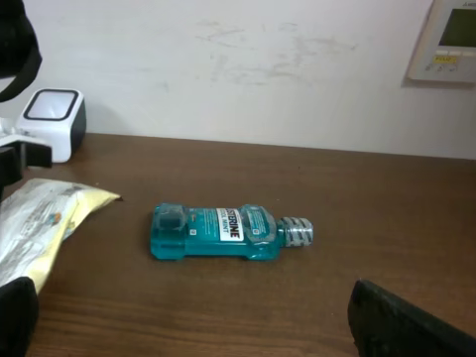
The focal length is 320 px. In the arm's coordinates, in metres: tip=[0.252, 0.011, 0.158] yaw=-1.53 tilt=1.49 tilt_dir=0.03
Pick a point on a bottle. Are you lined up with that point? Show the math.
Bottle: pixel (241, 232)
Spot straight below the gripper: below the image
Offset right in the image: about 0.056 m
Offset up in the image: about 0.198 m
Image right, in the arm's axes = (cos(yaw), sin(yaw)) = (cos(-1.53), sin(-1.53)) = (0.041, -0.999)
Image up, in the arm's axes = (-sin(yaw), cos(yaw)) = (0.999, 0.041)
Move = offset right * image right + offset up * image up = 0.056 * (0.041, -0.999) + 0.198 * (0.999, 0.041) = (0.200, -0.048) m
New position = tip + move = (0.252, 0.011) + (0.200, -0.048) = (0.452, -0.037) m
Distance to move = sqrt(0.200^2 + (-0.048)^2) = 0.206 m
Lined up (within 0.02 m)? 0.206 >= 0.02, so no
